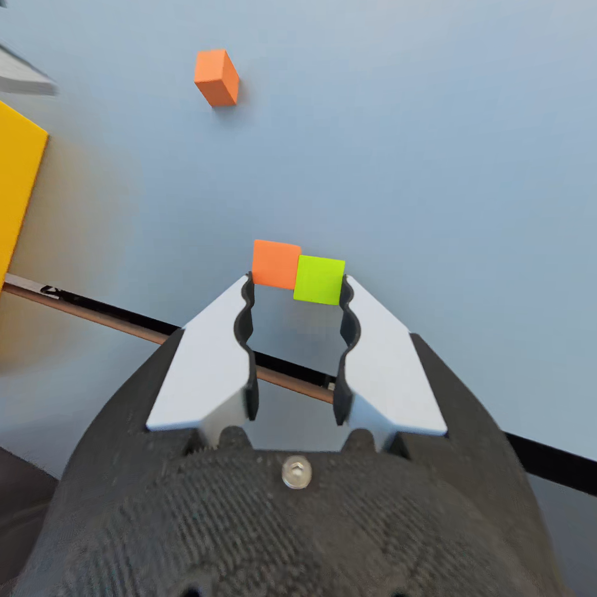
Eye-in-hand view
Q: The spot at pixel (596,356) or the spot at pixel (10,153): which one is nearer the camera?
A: The spot at pixel (596,356)
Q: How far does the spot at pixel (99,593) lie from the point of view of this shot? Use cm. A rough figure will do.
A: 4 cm
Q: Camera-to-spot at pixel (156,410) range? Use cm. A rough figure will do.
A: 6 cm
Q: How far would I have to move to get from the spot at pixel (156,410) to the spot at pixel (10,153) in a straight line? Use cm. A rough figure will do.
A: 36 cm
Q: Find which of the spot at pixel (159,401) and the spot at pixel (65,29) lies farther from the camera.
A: The spot at pixel (65,29)
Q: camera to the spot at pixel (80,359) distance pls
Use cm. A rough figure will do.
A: 25 cm
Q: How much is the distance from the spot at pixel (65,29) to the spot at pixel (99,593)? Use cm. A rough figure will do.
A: 48 cm
